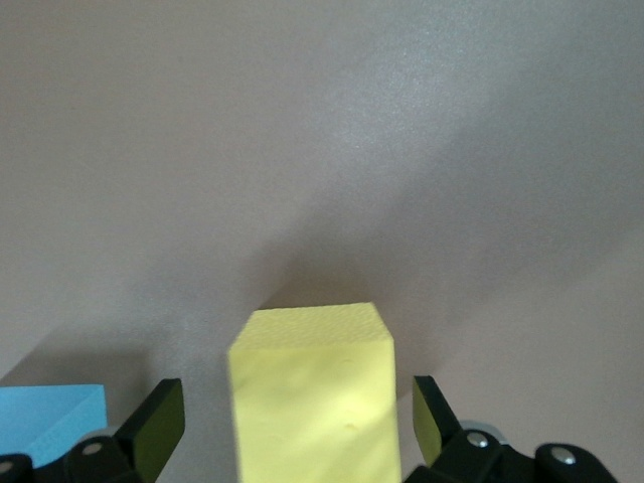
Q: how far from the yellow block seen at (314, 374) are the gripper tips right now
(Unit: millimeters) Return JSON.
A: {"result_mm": 25}
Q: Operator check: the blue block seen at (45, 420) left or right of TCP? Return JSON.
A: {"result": "left"}
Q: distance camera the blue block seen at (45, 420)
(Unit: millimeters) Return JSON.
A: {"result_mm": 172}
